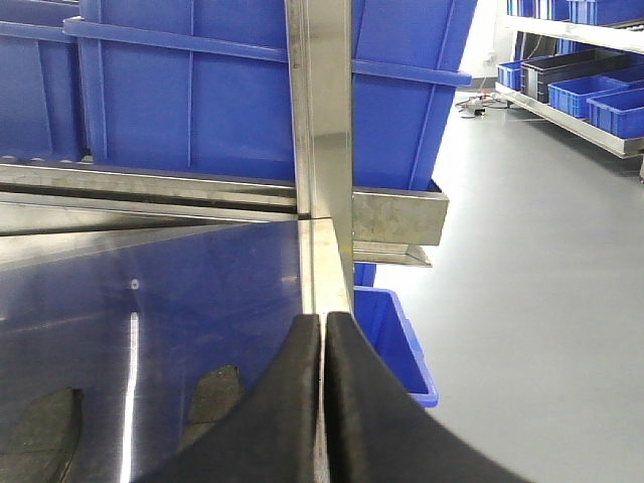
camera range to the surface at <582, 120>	318.9 centimetres
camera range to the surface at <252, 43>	57.4 centimetres
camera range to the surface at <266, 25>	56.7 centimetres
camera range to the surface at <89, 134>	62.0 centimetres
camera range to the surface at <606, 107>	291.4 centimetres
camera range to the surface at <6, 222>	55.4 centimetres
